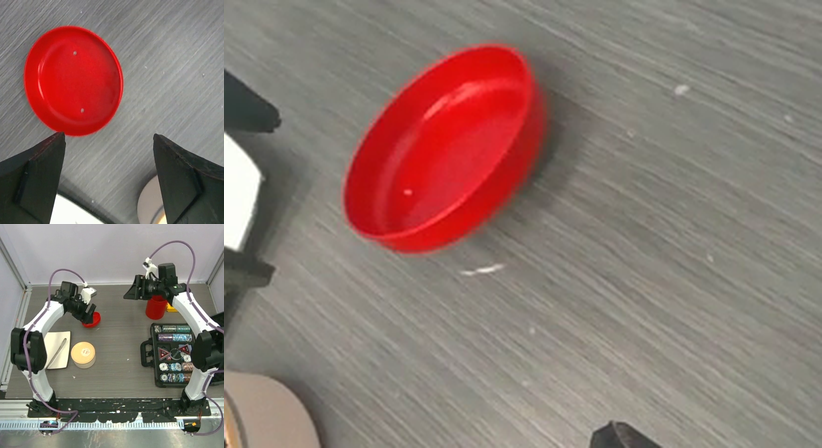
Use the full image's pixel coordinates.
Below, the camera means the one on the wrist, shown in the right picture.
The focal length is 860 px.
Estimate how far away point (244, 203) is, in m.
0.508
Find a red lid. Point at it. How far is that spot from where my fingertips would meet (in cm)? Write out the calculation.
Where the fingertips would meet: pixel (404, 440), depth ≈ 14.9 cm
Red lid: pixel (444, 147), depth ≈ 44.0 cm
Forward = object depth - fingertip depth = 44.0 - 14.9 = 29.1 cm
Right of the fingertips ≈ 1.5 cm
Down from the fingertips ≈ -11.5 cm
Total distance = √(forward² + right² + down²) = √(29.1² + 1.5² + (-11.5)²) = 31.3 cm
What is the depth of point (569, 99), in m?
0.403
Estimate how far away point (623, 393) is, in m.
0.374
